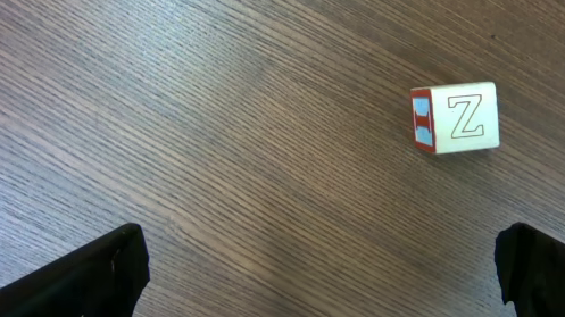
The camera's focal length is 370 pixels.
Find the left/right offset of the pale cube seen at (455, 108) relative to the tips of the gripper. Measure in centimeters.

5.6 centimetres to the right.

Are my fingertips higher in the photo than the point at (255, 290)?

Yes.

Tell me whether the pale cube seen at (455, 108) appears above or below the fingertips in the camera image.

Above.

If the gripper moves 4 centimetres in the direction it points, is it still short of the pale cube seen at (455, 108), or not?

Yes.

